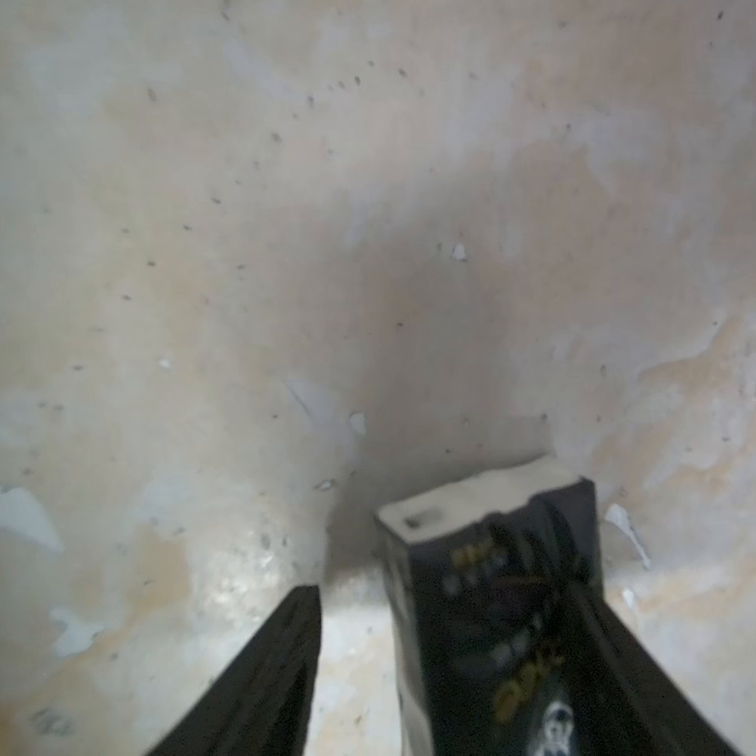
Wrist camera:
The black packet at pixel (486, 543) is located 2.7 cm from the end effector's fingertips.
